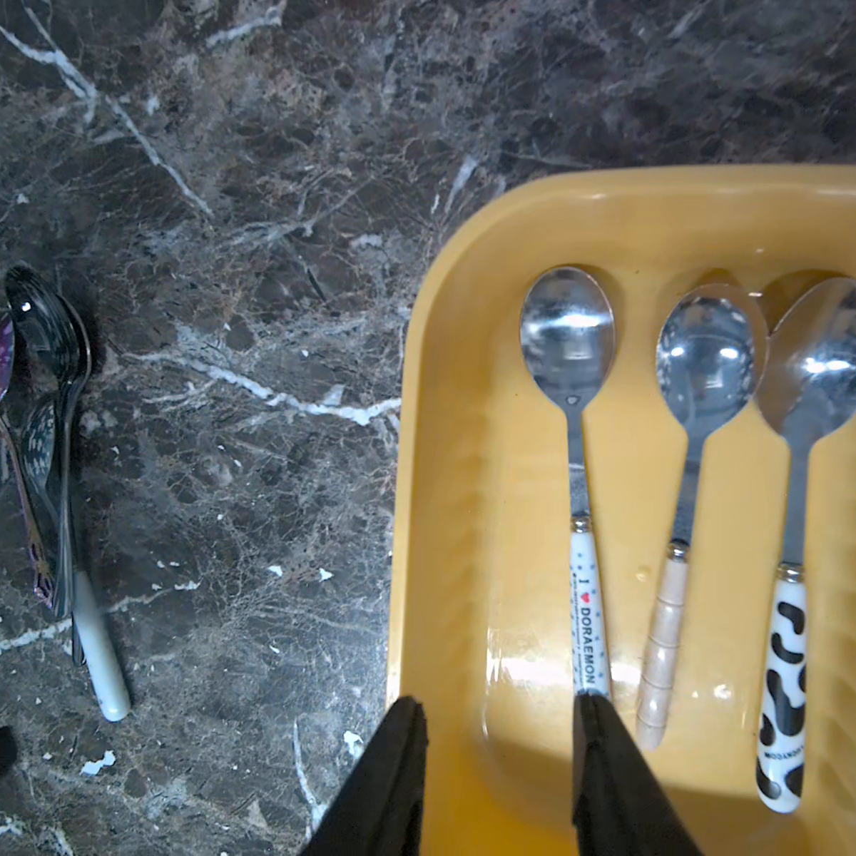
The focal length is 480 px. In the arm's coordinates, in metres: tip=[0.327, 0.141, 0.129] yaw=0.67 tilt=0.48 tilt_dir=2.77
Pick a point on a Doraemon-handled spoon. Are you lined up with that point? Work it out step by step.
Doraemon-handled spoon: pixel (588, 615)
Spot straight below the gripper: (565, 550)
Error right in the image ≈ 0.011 m
Error up in the image ≈ -0.021 m
Image right, in the arm's axes = (cos(yaw), sin(yaw)) = (cos(0.67), sin(0.67)) = (0.784, 0.621)
Image up, in the arm's axes = (-sin(yaw), cos(yaw)) = (-0.621, 0.784)
Move = error right × image right + error up × image up = 0.011 × (0.784, 0.621) + (-0.021) × (-0.621, 0.784) = (0.022, -0.010) m
Goal = tip + move = (0.327, 0.141) + (0.022, -0.010) = (0.349, 0.131) m
Length of the move = √(0.022² + (-0.010)²) = 0.024 m
Lined up (within 0.02 m)? 0.024 ≥ 0.02, so no
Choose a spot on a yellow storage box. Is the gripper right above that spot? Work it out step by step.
Yellow storage box: pixel (431, 445)
Spot straight below the gripper: (565, 550)
Error right in the image ≈ -0.039 m
Error up in the image ≈ 0.045 m
Image right, in the arm's axes = (cos(yaw), sin(yaw)) = (cos(0.67), sin(0.67)) = (0.784, 0.621)
Image up, in the arm's axes = (-sin(yaw), cos(yaw)) = (-0.621, 0.784)
Move = error right × image right + error up × image up = -0.039 × (0.784, 0.621) + 0.045 × (-0.621, 0.784) = (-0.059, 0.011) m
Goal = tip + move = (0.327, 0.141) + (-0.059, 0.011) = (0.268, 0.152) m
Length of the move = √((-0.059)² + 0.011²) = 0.060 m
Lined up (within 0.02 m)? 0.060 ≥ 0.02, so no
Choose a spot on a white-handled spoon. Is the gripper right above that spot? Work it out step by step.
White-handled spoon: pixel (103, 666)
Spot straight below the gripper: (565, 550)
Error right in the image ≈ -0.264 m
Error up in the image ≈ -0.083 m
Image right, in the arm's axes = (cos(yaw), sin(yaw)) = (cos(0.67), sin(0.67)) = (0.784, 0.621)
Image up, in the arm's axes = (-sin(yaw), cos(yaw)) = (-0.621, 0.784)
Move = error right × image right + error up × image up = -0.264 × (0.784, 0.621) + (-0.083) × (-0.621, 0.784) = (-0.155, -0.229) m
Goal = tip + move = (0.327, 0.141) + (-0.155, -0.229) = (0.172, -0.088) m
Length of the move = √((-0.155)² + (-0.229)²) = 0.277 m
Lined up (within 0.02 m)? 0.277 ≥ 0.02, so no
